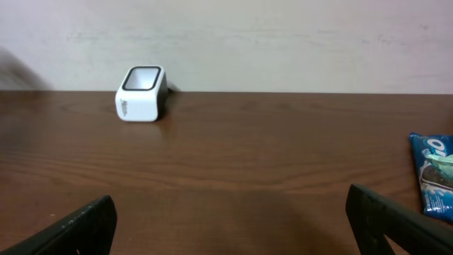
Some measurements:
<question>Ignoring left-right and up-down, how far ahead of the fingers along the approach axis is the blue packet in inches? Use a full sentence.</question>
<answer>Depth-wise, along the approach, the blue packet lies in front of the fingers by 9.4 inches.</answer>
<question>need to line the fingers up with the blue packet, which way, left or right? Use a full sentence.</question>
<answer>The side of the gripper that the blue packet is on is the right.</answer>
